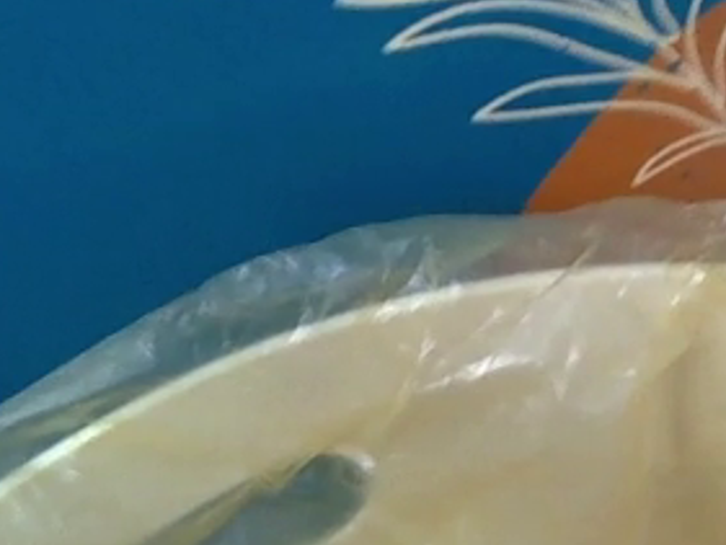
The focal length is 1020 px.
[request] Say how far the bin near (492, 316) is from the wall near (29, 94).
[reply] 8.0 centimetres
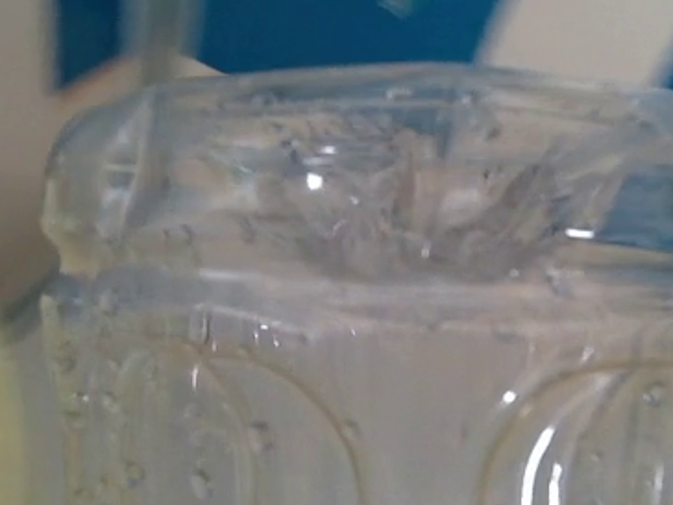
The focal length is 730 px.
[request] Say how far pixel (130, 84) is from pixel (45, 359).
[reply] 26.7 centimetres
